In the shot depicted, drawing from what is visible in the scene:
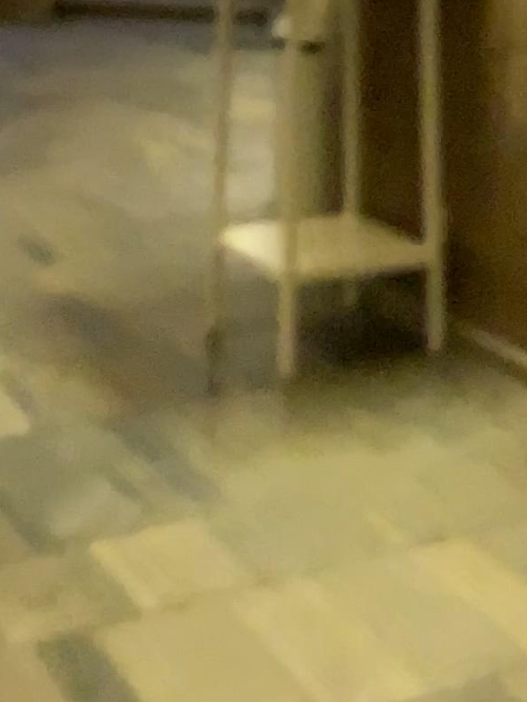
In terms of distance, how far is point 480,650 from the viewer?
259 centimetres

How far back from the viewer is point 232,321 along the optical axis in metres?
4.19

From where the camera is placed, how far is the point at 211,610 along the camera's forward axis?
2715 mm

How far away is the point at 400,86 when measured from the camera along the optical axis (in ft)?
13.6

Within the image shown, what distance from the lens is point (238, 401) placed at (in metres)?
3.66

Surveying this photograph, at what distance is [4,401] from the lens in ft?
11.9

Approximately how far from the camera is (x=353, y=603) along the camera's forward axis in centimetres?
274

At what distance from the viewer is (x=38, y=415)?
3.56m

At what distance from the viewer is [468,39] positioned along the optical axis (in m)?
3.91
